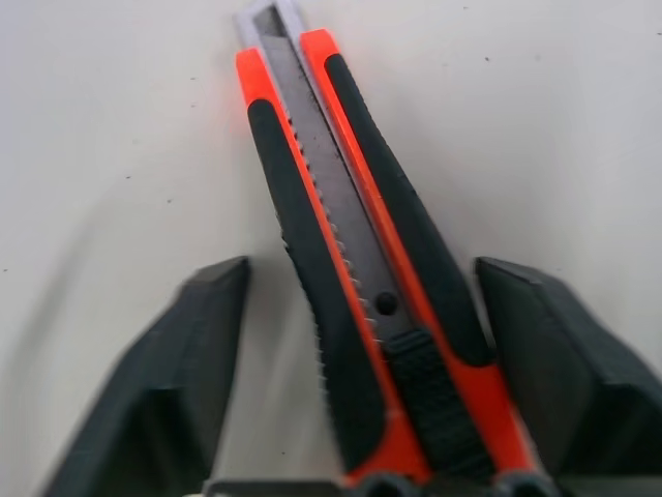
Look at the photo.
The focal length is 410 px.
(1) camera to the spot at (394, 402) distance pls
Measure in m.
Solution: 0.081 metres
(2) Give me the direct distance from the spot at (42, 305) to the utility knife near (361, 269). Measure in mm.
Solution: 79 millimetres
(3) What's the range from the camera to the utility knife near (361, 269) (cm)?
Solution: 9.6 centimetres
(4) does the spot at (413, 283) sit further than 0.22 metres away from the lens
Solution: No
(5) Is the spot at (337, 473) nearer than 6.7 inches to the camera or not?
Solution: Yes
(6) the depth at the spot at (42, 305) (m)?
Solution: 0.100 metres
